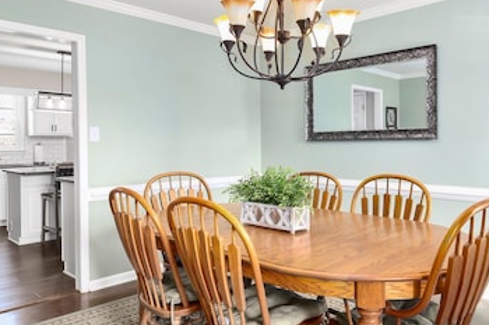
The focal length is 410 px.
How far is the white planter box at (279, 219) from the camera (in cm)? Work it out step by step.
Edge pixels: (240, 215), (310, 220)
Real size ≈ 33.2 cm
Apparent size = √((310 − 240)² + (220 − 215)²) = 70 px
Depth = focal length × real size / apparent size = 410 × 33.2 / 70 = 194.5 cm
